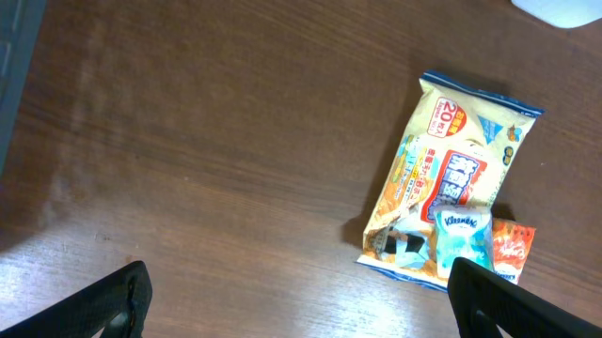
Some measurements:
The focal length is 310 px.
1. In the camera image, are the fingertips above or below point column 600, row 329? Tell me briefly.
In the camera image, the fingertips are above point column 600, row 329.
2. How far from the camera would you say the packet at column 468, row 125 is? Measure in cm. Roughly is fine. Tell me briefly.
32 cm or so.
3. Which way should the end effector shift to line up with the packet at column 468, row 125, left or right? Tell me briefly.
Right, as far as I can tell.
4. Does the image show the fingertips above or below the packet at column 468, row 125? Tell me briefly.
The fingertips appear below the packet at column 468, row 125 in the image.
